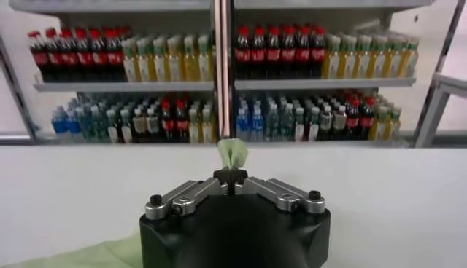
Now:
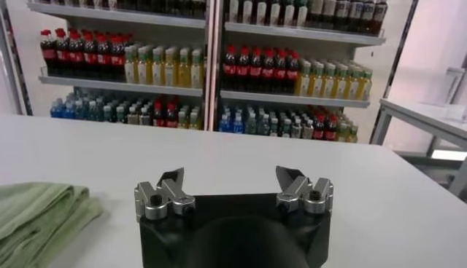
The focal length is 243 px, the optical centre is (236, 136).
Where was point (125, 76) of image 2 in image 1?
[125, 75]
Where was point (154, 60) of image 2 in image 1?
[155, 54]
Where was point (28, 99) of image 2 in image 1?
[26, 110]
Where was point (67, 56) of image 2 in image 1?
[60, 59]
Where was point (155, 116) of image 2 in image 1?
[163, 117]
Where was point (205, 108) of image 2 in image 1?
[218, 103]
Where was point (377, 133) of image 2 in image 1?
[429, 118]
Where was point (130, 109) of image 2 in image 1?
[136, 112]
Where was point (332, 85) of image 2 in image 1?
[368, 62]
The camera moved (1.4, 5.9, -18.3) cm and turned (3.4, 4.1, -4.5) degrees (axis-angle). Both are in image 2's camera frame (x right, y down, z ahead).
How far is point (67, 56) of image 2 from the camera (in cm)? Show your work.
In image 1: (60, 59)
Lens distortion: small
Corrected for the turn = (60, 59) rotated by (-3.4, -4.1, 4.5) degrees = (42, 56)
Disparity in x = 42 - 67 = -25 px
Pixels from centre = 42 - 236 = -194 px
Depth = (focal length × move right - pixels from centre × move ahead) / disparity = (243 × 1.4 - (-194) × (-18.3)) / (-25) = (340.2 - 3550.2) / (-25) = -3210 / (-25) = 128.4 cm
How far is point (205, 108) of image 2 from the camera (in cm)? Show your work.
In image 1: (218, 103)
Lens distortion: small
Corrected for the turn = (218, 103) rotated by (-3.4, -4.1, 4.5) degrees = (203, 115)
Disparity in y = 115 - 108 = 7 px, too small to triangulate
Depth ≈ 129.8 cm
